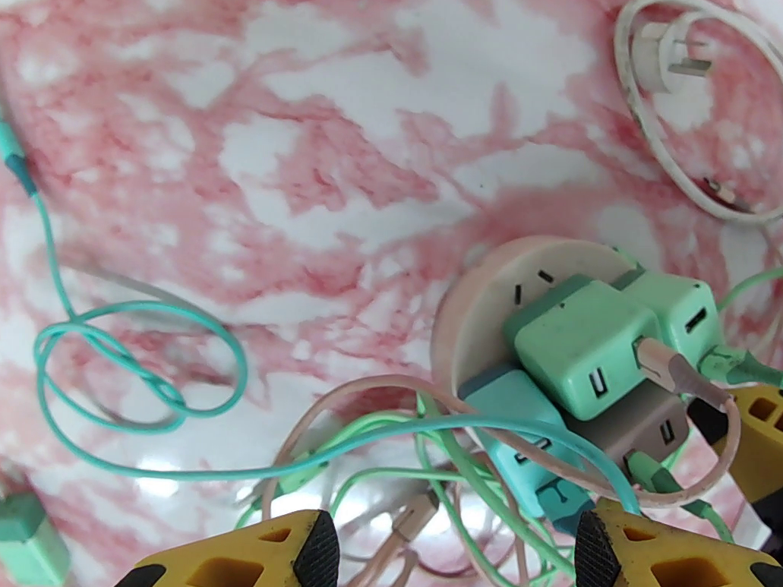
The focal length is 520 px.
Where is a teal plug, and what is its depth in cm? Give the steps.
Location: (575, 336)
Endpoints: (536, 380), (636, 301)
Span in the image = √((636 - 536)² + (380 - 301)²) = 127 px
True span ≈ 4.3 cm
Distance from the camera = focal length · true span / span in the image = 520 · 4.3 / 127 = 17.6 cm
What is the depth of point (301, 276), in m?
0.199
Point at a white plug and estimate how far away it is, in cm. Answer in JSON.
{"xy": [662, 64], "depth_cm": 20.8}
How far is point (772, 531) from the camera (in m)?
0.173
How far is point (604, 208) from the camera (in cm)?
23.6
